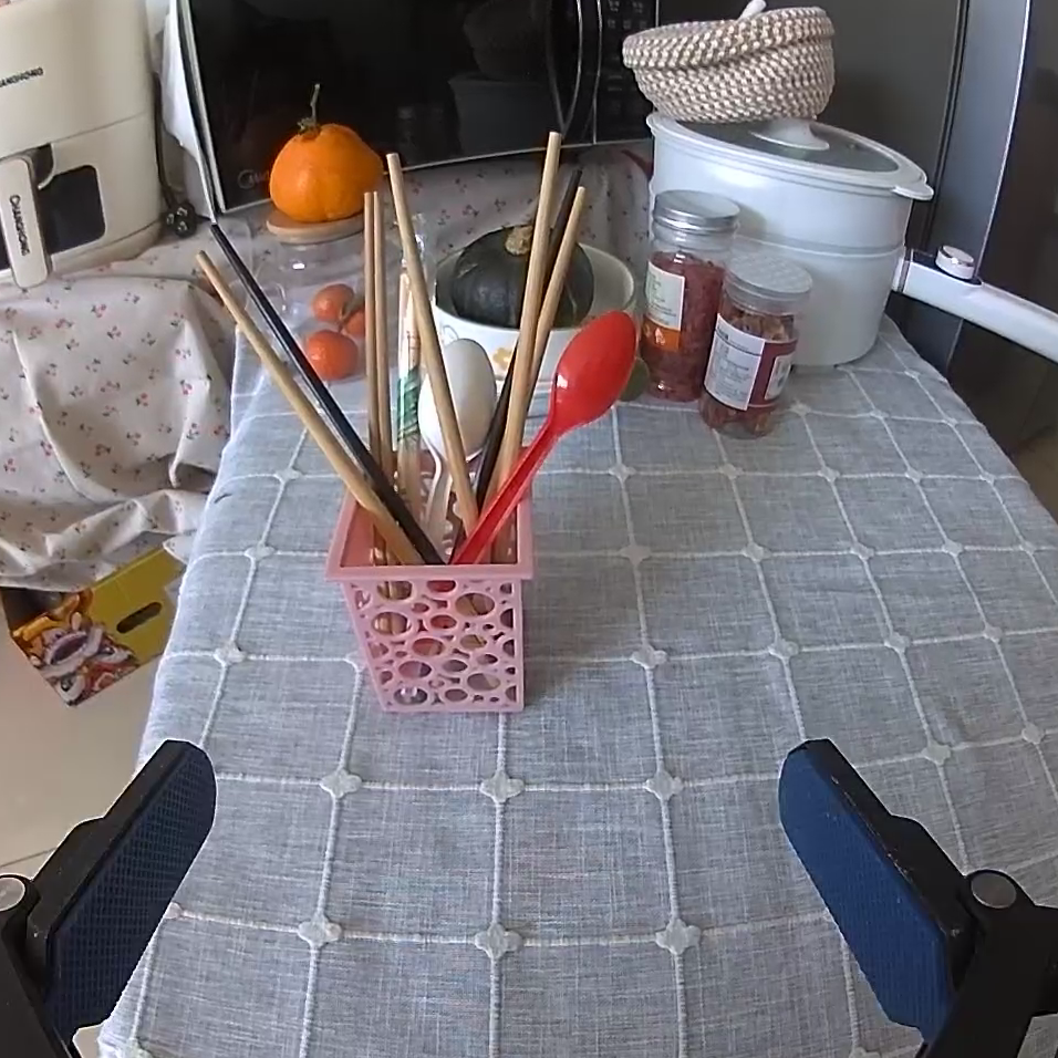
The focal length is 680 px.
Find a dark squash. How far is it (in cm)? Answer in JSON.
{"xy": [487, 282], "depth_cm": 43.0}
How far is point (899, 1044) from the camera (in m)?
0.186
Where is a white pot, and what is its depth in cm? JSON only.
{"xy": [826, 197], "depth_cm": 39.4}
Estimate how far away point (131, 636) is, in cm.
67.5
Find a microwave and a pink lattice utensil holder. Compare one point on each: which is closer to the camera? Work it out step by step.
Microwave: at (450, 32), depth ≈ 47.9 cm
Pink lattice utensil holder: at (438, 632), depth ≈ 27.5 cm
Comparison: 27.5 < 47.9
Closer to the camera: pink lattice utensil holder
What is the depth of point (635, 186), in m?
0.711
